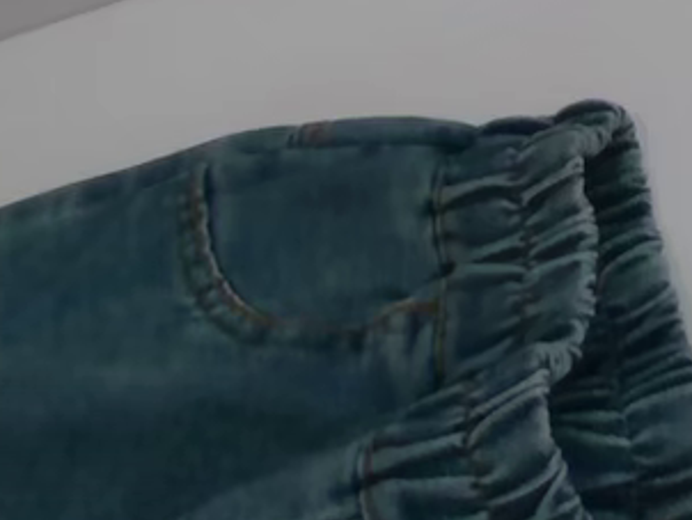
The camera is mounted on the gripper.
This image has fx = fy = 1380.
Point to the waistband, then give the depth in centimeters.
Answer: (557,397), 30.8 centimeters
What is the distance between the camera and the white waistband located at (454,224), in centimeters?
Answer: I can't tell, because I don't see any white waistband.
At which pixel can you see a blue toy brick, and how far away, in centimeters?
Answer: I'd need a view that shows the blue toy brick, and this one doesn't.
